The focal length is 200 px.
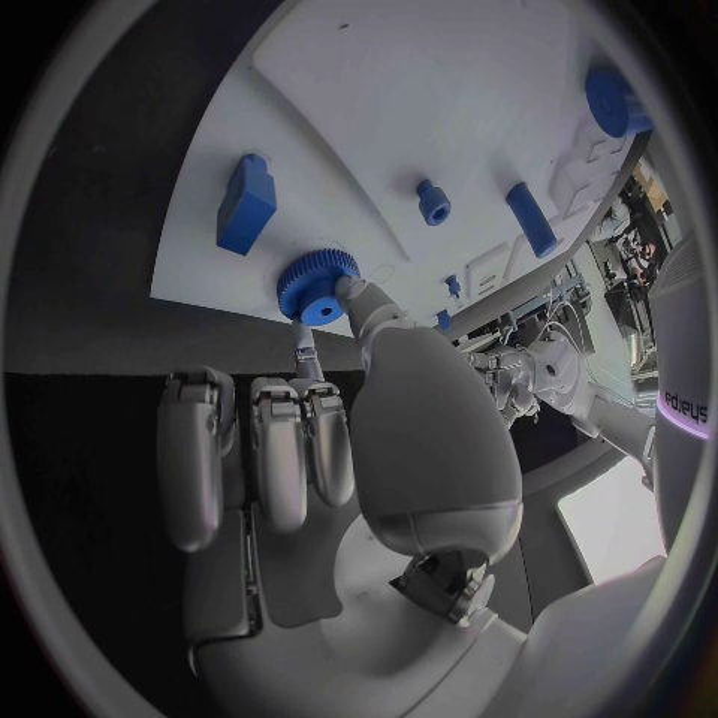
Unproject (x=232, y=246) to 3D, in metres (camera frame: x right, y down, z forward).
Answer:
(-0.042, -0.031, 0.058)

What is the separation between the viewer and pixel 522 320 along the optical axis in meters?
1.269

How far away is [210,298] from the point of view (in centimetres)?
10.7

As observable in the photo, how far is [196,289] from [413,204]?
12.6 centimetres

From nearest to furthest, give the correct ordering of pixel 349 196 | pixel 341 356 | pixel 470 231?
pixel 349 196 → pixel 470 231 → pixel 341 356

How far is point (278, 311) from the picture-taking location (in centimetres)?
15.1

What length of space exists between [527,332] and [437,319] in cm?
156.7

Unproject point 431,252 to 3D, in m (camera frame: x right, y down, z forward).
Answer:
(0.059, -0.065, 0.138)

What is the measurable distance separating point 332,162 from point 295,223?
0.032m

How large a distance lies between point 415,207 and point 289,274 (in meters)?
0.077

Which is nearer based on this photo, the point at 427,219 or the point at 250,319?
the point at 427,219

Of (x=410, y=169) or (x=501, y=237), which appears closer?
(x=410, y=169)

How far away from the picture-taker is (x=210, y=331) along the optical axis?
0.144 meters

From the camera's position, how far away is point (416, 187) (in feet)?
0.251

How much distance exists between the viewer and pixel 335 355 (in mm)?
322

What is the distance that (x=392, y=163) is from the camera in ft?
0.208

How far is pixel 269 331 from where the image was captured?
7.31 inches

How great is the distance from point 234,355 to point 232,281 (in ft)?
0.374

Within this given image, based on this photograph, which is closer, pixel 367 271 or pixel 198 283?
pixel 198 283

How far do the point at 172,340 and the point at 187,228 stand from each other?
10.7cm

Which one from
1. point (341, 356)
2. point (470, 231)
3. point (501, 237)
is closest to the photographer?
point (470, 231)

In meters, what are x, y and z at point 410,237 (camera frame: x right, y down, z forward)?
(0.034, -0.058, 0.108)

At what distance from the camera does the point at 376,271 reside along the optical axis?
0.498ft
